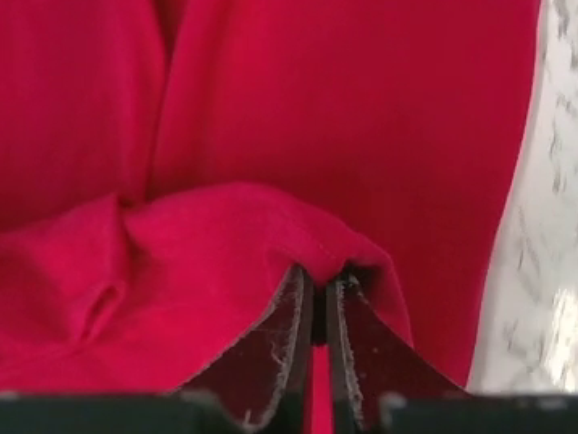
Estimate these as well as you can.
<question>pixel 146,83 vs pixel 272,228, which is further away
Answer in a sentence.</question>
<answer>Between pixel 146,83 and pixel 272,228, the object deeper in the scene is pixel 146,83.</answer>
<question>In this picture, how far from the camera is pixel 460,131? Answer in a sentence.</question>
<answer>The distance from the camera to pixel 460,131 is 194 mm.</answer>
<question>Depth reading at pixel 540,134? Answer in a sentence.</question>
<answer>The z-distance from the camera to pixel 540,134 is 192 mm.</answer>
<question>Pixel 246,8 is how far from pixel 460,131? Answer in a sentence.</question>
<answer>The estimated distance from pixel 246,8 to pixel 460,131 is 81 mm.</answer>
<question>Range to pixel 420,39? Answer in a sentence.</question>
<answer>From where the picture was taken, pixel 420,39 is about 195 mm away.</answer>
<question>does pixel 246,8 sit further than 500 mm away from the lens
Write 1 for yes and 0 for no.</question>
<answer>0</answer>
<question>Checking: how far is pixel 102,338 from my camera right now? Answer in a sentence.</question>
<answer>The camera sees pixel 102,338 at a depth of 216 mm.</answer>
<question>Pixel 420,39 is how far from pixel 146,83? Answer in a sentence.</question>
<answer>The segment joining pixel 146,83 and pixel 420,39 has a length of 93 mm.</answer>
